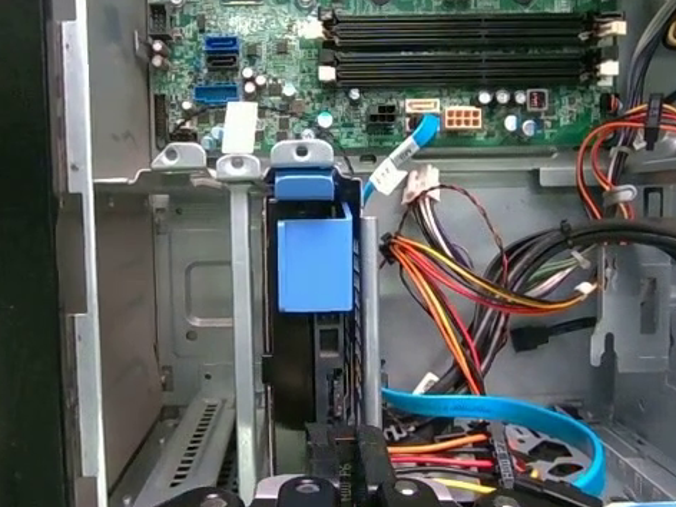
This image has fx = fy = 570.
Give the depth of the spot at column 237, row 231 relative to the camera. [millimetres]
Approximately 162mm
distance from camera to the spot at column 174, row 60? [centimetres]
Approximately 28.8cm
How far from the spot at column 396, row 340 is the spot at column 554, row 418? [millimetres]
Approximately 147mm
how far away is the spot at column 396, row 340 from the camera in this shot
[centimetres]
Approximately 32.3cm
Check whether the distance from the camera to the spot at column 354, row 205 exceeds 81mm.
Yes
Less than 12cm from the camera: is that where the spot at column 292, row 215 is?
No
